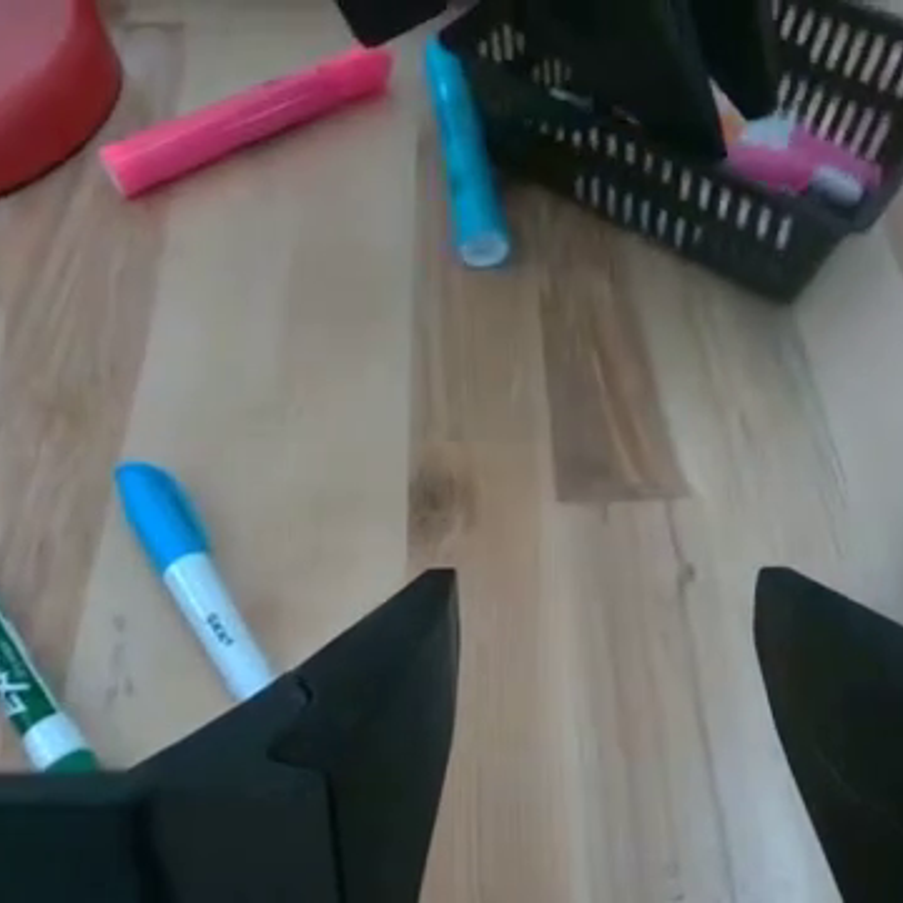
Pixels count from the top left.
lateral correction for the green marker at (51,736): Left.
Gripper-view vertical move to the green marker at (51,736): Down.
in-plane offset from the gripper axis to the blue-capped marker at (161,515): Left by 0.111 metres and down by 0.037 metres.
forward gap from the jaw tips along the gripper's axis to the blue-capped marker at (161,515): 0.106 metres.
